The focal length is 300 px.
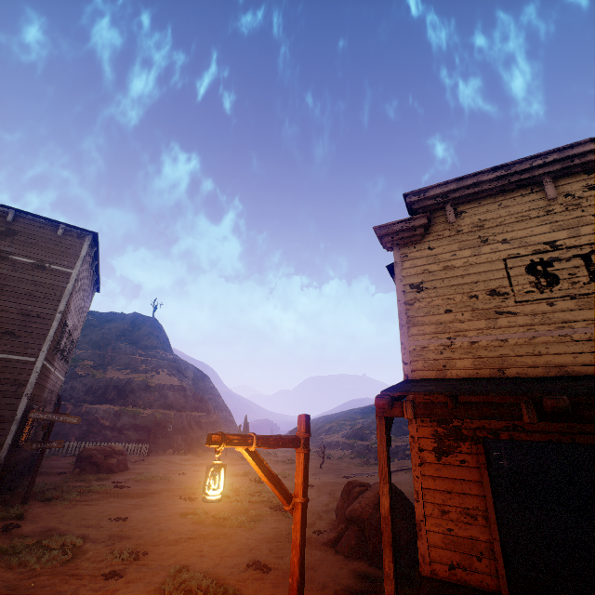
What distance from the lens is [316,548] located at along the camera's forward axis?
863 cm

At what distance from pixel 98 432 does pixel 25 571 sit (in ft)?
74.8

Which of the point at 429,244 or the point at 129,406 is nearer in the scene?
the point at 429,244

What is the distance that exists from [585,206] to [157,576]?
12.0 m

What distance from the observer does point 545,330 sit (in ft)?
18.2

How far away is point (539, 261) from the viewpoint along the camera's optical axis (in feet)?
19.7

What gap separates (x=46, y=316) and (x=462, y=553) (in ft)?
51.2

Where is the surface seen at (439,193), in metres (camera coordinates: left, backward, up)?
(-3.51, -7.37, 2.57)

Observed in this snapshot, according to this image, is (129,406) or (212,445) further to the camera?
(129,406)

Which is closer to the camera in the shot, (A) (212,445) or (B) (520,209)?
(A) (212,445)

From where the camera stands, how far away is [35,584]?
6.04m

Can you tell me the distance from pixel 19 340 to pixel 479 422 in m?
15.7

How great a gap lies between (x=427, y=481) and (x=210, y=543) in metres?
6.87

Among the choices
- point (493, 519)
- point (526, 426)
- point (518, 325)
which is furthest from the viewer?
point (518, 325)

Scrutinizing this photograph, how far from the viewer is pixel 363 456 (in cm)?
3356

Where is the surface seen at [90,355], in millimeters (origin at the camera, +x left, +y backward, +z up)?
(28030, -40312, -7874)

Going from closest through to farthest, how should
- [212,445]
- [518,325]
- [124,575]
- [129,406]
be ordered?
1. [212,445]
2. [518,325]
3. [124,575]
4. [129,406]

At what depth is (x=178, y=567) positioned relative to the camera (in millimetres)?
6840

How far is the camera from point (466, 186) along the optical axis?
7.11 m

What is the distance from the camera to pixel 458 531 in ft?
16.7

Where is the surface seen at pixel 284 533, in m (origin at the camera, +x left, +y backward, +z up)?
(0.44, -9.73, -7.71)

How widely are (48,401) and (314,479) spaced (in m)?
16.1

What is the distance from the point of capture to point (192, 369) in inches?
2101
